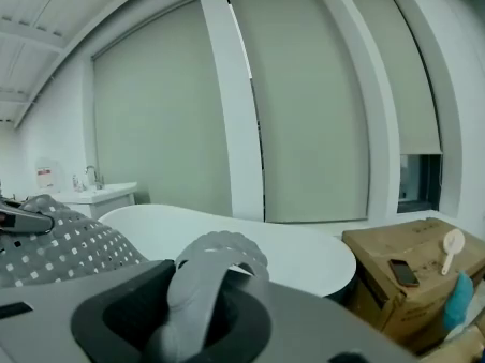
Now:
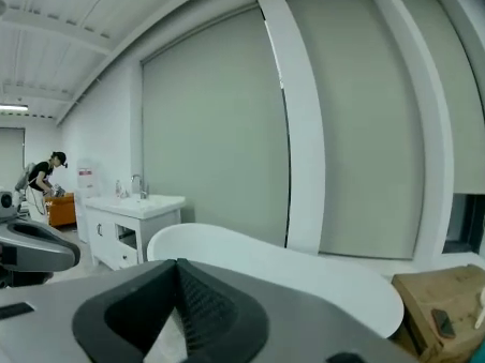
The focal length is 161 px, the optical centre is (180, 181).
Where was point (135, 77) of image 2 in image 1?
[87, 73]
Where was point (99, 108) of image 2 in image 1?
[54, 106]
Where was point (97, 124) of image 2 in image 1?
[52, 122]
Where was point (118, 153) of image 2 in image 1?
[73, 149]
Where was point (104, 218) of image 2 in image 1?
hidden
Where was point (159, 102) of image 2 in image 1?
[109, 95]
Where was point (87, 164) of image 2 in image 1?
[45, 163]
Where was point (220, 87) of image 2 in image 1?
[163, 76]
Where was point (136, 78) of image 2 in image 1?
[88, 74]
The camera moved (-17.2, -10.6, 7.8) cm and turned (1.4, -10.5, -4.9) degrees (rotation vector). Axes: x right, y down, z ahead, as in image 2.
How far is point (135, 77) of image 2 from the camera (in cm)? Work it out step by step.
Match in image 1: (87, 73)
Lens distortion: too large to triangulate
Depth ≈ 180.1 cm
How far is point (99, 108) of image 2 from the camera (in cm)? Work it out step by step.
Match in image 1: (54, 106)
Lens distortion: too large to triangulate
Depth ≈ 229.2 cm
